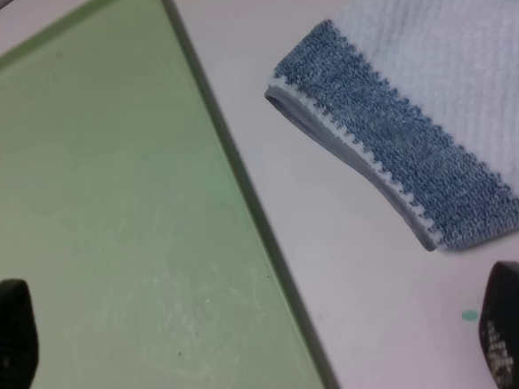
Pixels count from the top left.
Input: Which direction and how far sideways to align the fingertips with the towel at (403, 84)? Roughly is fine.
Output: right 9 centimeters
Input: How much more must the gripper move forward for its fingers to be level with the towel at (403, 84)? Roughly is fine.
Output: ~21 centimeters
